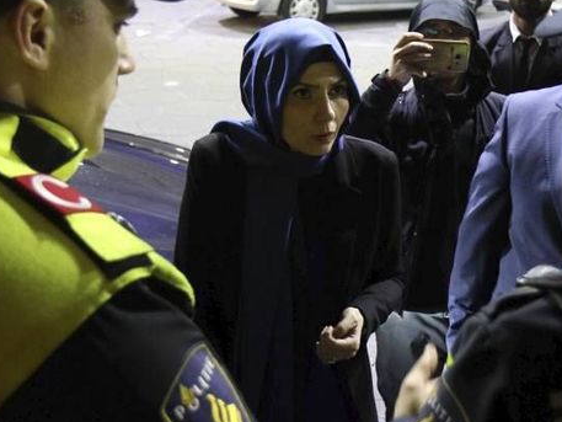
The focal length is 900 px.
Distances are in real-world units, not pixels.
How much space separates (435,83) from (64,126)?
7.51 feet

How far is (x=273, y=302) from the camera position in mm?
2239

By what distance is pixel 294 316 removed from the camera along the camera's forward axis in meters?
2.29

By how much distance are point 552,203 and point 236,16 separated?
33.4 ft

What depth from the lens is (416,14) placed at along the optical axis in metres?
3.52

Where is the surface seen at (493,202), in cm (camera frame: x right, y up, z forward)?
(56, 2, 236)

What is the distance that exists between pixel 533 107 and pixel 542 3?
1.96m

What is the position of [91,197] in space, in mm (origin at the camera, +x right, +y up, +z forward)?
(-678, 51, 3250)

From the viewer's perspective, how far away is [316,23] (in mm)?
2515

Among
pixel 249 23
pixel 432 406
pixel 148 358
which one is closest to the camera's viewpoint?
pixel 148 358

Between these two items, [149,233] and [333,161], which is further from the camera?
[149,233]

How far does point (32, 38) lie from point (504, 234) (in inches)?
63.1

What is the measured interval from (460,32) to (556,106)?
4.30 feet

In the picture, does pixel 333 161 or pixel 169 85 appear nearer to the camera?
pixel 333 161

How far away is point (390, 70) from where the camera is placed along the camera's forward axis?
10.5 feet

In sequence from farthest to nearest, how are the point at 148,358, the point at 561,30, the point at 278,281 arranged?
the point at 561,30
the point at 278,281
the point at 148,358

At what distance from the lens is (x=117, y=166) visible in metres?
3.67

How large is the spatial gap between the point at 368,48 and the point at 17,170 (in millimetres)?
9213

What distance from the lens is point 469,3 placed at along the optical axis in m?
3.62

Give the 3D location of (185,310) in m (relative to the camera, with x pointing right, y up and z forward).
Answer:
(-0.11, -0.11, 1.04)

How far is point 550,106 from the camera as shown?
216cm

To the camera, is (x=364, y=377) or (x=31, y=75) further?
(x=364, y=377)

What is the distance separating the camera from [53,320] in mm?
895
